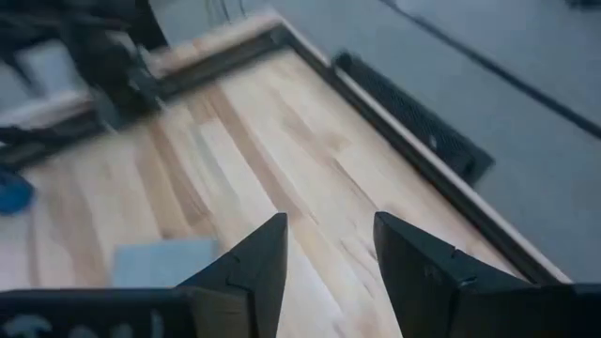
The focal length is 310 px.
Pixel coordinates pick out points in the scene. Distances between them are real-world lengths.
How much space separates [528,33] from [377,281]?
2360 mm

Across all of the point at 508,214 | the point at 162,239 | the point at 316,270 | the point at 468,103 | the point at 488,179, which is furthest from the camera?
the point at 468,103

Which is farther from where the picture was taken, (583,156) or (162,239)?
(583,156)

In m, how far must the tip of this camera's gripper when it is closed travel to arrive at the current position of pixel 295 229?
0.364

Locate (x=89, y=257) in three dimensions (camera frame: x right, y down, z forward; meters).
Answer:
(-0.327, 0.135, 0.465)

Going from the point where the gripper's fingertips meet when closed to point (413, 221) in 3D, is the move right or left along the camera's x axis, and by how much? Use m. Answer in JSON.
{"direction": "right", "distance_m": 0.159}

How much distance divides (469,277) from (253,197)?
45.5cm

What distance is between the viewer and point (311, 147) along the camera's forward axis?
545mm

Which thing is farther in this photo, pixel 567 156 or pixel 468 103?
pixel 468 103

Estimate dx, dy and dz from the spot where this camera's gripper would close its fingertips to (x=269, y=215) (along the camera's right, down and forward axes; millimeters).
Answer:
(-61, 53, 372)

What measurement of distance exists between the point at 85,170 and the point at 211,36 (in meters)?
0.418

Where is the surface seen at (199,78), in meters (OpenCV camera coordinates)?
(-0.221, -0.200, 0.658)

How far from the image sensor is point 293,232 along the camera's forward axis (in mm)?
463

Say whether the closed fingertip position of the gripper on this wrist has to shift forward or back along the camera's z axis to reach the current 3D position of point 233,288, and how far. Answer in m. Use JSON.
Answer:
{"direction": "back", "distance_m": 0.052}

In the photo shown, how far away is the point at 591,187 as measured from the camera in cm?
136.5

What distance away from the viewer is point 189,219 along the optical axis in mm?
488

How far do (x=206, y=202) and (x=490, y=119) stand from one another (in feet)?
5.458

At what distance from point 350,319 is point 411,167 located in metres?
0.258

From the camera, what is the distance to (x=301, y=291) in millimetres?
416

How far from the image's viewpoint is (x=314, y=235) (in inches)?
18.06

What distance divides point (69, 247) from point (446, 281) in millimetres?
583

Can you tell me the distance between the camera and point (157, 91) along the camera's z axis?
2.082 feet

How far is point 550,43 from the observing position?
1.916 meters

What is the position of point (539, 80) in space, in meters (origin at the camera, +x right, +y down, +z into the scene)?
(1.392, -0.527, 1.755)

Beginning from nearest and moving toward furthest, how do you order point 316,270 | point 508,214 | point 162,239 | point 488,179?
point 316,270 → point 162,239 → point 508,214 → point 488,179

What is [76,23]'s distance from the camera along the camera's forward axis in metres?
0.336

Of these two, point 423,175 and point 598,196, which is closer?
point 423,175
